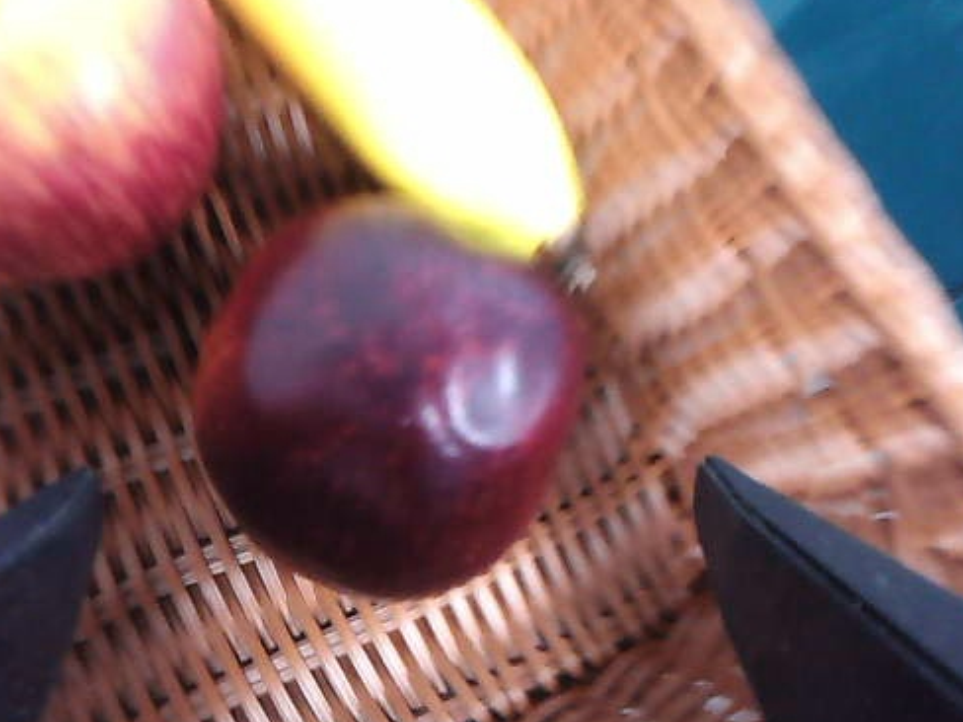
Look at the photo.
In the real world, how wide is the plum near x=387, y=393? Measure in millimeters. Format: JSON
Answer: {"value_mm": 58}
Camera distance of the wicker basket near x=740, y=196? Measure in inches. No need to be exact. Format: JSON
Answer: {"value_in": 6}
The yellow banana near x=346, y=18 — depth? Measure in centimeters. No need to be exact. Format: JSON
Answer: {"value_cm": 16}
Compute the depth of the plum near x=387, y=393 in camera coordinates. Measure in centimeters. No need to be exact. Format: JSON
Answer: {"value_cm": 12}
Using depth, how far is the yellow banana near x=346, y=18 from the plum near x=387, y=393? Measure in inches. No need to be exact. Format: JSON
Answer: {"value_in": 3}
